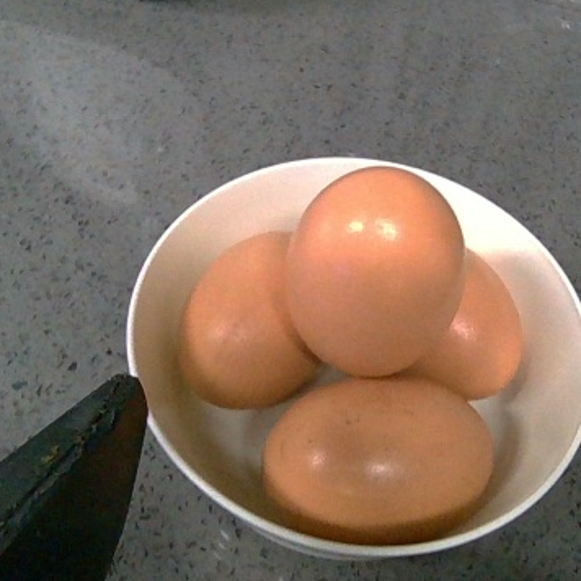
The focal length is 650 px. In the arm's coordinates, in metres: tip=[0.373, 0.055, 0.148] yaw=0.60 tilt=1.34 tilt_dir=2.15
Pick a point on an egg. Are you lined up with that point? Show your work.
Egg: pixel (372, 461)
Going straight down, the gripper lands at: (362, 531)
Error right in the picture ≈ 0.002 m
Error up in the picture ≈ 0.013 m
Picture right, in the arm's axes = (cos(yaw), sin(yaw)) = (cos(0.60), sin(0.60)) = (0.825, 0.565)
Picture up, in the arm's axes = (-sin(yaw), cos(yaw)) = (-0.565, 0.825)
Move = error right × picture right + error up × picture up = 0.002 × (0.825, 0.565) + 0.013 × (-0.565, 0.825) = (-0.006, 0.012) m
Goal = tip + move = (0.373, 0.055) + (-0.006, 0.012) = (0.367, 0.067) m
Distance to move = √((-0.006)² + 0.012²) = 0.013 m
Lined up (within 0.02 m)? 0.013 < 0.02, so yes
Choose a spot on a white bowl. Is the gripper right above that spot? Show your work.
White bowl: pixel (536, 418)
Going straight down, the gripper lands at: (362, 531)
Error right in the picture ≈ 0.047 m
Error up in the picture ≈ 0.035 m
Picture right, in the arm's axes = (cos(yaw), sin(yaw)) = (cos(0.60), sin(0.60)) = (0.825, 0.565)
Picture up, in the arm's axes = (-sin(yaw), cos(yaw)) = (-0.565, 0.825)
Move = error right × picture right + error up × picture up = 0.047 × (0.825, 0.565) + 0.035 × (-0.565, 0.825) = (0.019, 0.055) m
Goal = tip + move = (0.373, 0.055) + (0.019, 0.055) = (0.392, 0.110) m
Distance to move = √(0.019² + 0.055²) = 0.058 m
Lined up (within 0.02 m)? 0.058 ≥ 0.02, so no
